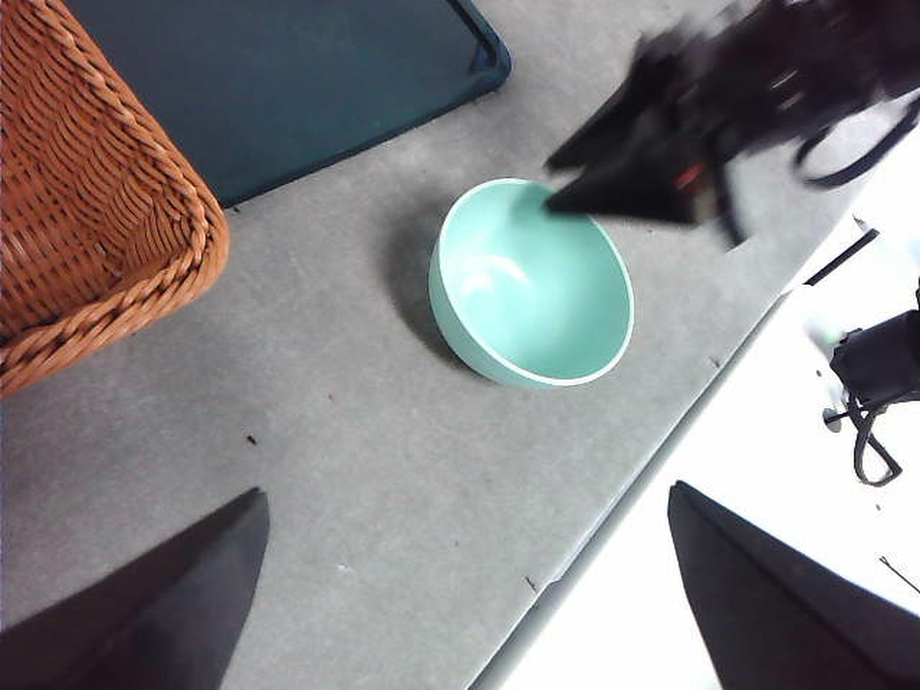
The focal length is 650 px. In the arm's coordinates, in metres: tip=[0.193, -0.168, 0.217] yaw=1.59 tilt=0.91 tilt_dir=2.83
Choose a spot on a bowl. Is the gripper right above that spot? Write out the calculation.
Bowl: at (525, 324)
Where the gripper would land: (297, 611)
Error right in the image ≈ 0.114 m
Error up in the image ≈ 0.164 m
Image right, in the arm's axes = (cos(yaw), sin(yaw)) = (cos(1.59), sin(1.59)) = (-0.019, 1.000)
Image up, in the arm's axes = (-sin(yaw), cos(yaw)) = (-1.000, -0.019)
Move = error right · image right + error up · image up = 0.114 · (-0.019, 1.000) + 0.164 · (-1.000, -0.019) = (-0.166, 0.111) m
Target = tip + move = (0.193, -0.168) + (-0.166, 0.111) = (0.027, -0.057) m
Distance to move = √((-0.166)² + 0.111²) = 0.200 m
Lined up (within 0.02 m)? 0.200 ≥ 0.02, so no
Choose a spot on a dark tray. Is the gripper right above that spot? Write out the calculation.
Dark tray: at (289, 74)
Where the gripper would land: (297, 611)
Error right in the image ≈ -0.043 m
Error up in the image ≈ 0.288 m
Image right, in the arm's axes = (cos(yaw), sin(yaw)) = (cos(1.59), sin(1.59)) = (-0.019, 1.000)
Image up, in the arm's axes = (-sin(yaw), cos(yaw)) = (-1.000, -0.019)
Move = error right · image right + error up · image up = -0.043 · (-0.019, 1.000) + 0.288 · (-1.000, -0.019) = (-0.287, -0.048) m
Target = tip + move = (0.193, -0.168) + (-0.287, -0.048) = (-0.094, -0.216) m
Distance to move = √((-0.287)² + (-0.048)²) = 0.291 m
Lined up (within 0.02 m)? 0.291 ≥ 0.02, so no
